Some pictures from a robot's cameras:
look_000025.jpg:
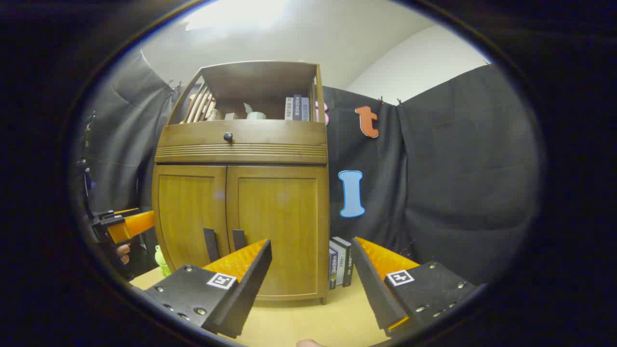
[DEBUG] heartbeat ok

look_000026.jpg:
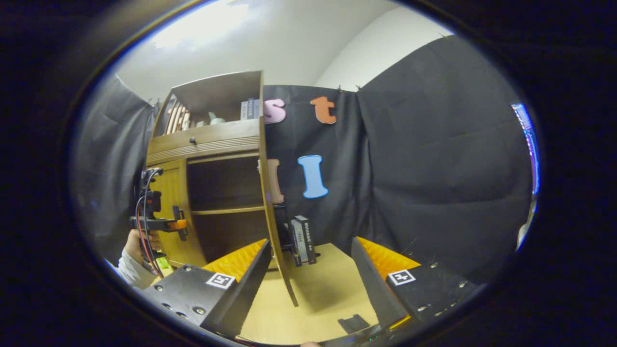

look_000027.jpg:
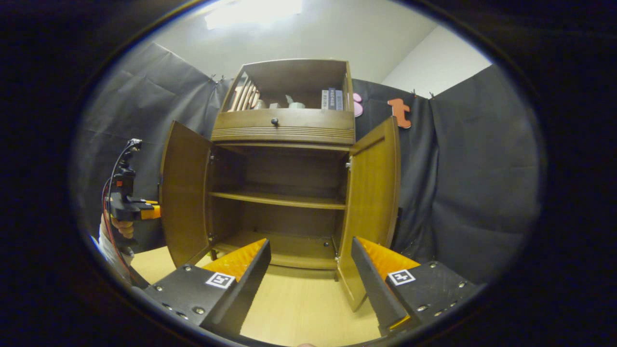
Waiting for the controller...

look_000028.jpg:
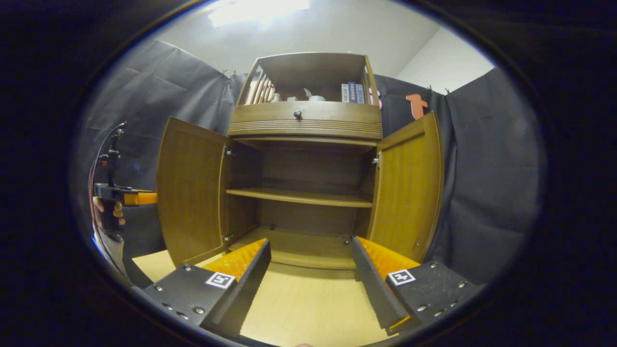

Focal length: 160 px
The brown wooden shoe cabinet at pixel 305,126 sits 0.486 m from the camera.
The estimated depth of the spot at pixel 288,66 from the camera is 0.674 m.
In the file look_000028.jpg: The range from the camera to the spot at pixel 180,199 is 0.322 m.
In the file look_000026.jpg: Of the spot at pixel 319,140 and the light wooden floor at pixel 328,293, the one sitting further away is the spot at pixel 319,140.
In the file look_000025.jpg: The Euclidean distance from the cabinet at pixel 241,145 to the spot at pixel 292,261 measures 0.401 m.
